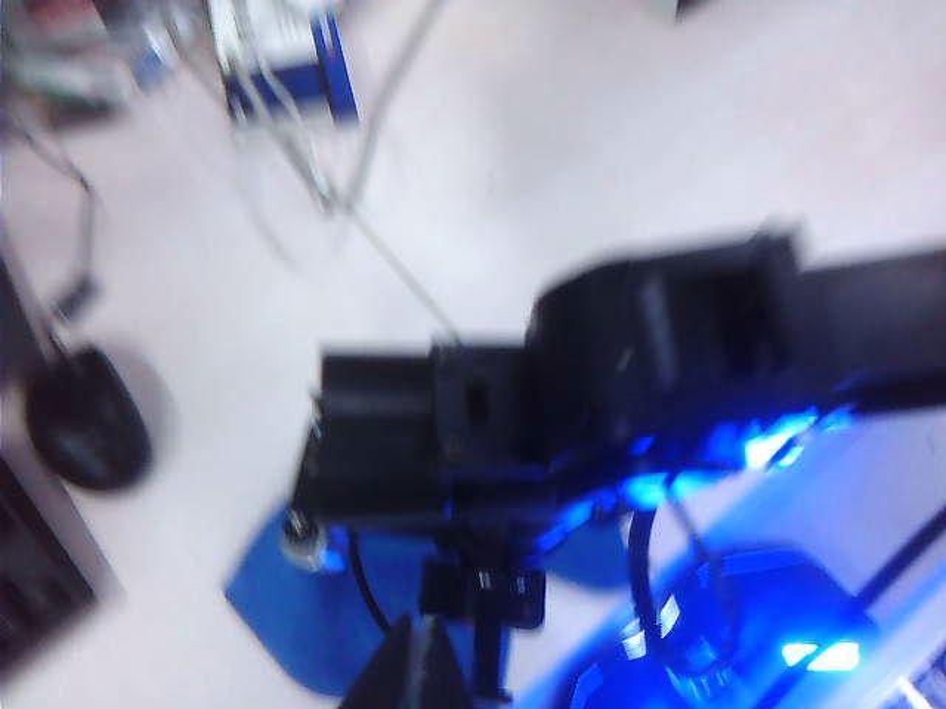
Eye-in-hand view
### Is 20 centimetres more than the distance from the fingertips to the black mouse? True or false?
False.

